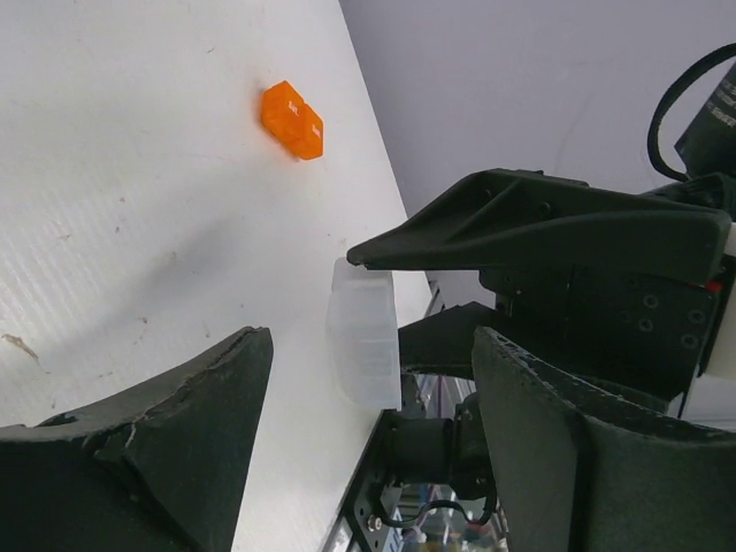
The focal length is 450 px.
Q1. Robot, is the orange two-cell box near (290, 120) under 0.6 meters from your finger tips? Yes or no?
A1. Yes.

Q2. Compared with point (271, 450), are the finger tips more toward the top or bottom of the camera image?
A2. Top.

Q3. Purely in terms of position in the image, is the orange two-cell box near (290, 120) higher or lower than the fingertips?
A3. Higher.

